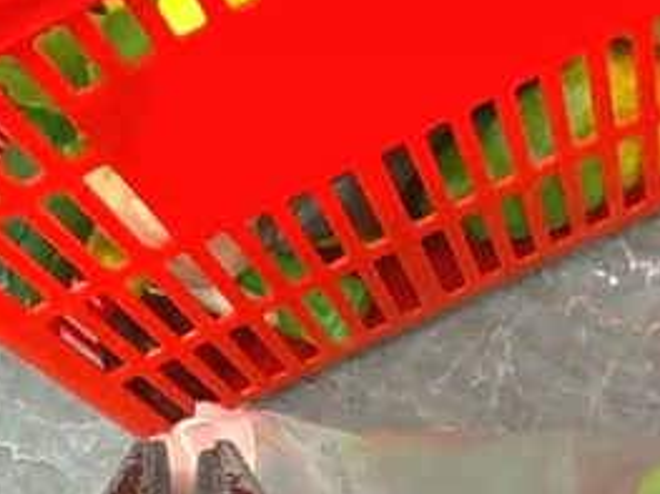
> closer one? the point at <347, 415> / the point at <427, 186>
The point at <427, 186>.
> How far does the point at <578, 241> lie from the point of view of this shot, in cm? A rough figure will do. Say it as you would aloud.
Forty-two centimetres.
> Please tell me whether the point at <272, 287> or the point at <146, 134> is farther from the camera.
The point at <272, 287>.
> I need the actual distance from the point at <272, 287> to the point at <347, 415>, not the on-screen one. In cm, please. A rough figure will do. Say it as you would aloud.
Eight centimetres.
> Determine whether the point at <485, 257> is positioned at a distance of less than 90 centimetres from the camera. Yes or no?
Yes.
